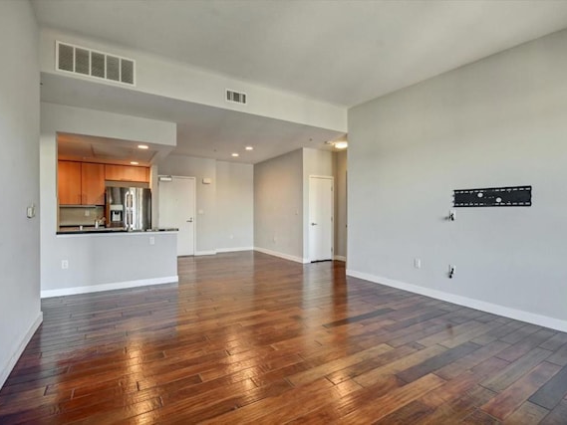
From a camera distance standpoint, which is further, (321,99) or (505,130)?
(321,99)

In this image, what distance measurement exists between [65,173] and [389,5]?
23.3ft

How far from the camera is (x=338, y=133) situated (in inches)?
213

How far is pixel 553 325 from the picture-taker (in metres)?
3.05

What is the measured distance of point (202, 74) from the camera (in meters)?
3.88

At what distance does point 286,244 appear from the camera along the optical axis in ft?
24.1

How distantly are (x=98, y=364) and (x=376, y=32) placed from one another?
3.89 meters

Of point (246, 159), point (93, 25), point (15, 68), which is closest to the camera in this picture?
point (15, 68)

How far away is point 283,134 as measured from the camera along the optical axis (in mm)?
5473

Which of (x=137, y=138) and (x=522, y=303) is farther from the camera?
(x=137, y=138)

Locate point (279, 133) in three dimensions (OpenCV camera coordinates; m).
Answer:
(-0.07, -1.43, 5.40)

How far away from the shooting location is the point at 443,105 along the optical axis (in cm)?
397

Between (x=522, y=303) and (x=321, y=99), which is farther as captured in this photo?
(x=321, y=99)

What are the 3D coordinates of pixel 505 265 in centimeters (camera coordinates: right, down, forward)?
(252, 60, 339)

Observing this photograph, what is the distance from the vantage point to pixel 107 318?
328cm

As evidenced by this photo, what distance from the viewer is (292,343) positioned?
265 centimetres

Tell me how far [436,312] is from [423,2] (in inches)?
126

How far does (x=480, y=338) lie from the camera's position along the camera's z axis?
281 centimetres

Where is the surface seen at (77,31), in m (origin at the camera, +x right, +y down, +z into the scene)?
(-2.10, -1.85, 3.03)

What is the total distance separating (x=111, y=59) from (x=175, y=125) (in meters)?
1.54

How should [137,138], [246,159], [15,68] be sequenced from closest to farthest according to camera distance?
[15,68] < [137,138] < [246,159]

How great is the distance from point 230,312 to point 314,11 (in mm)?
3226

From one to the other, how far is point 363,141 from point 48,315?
4986mm
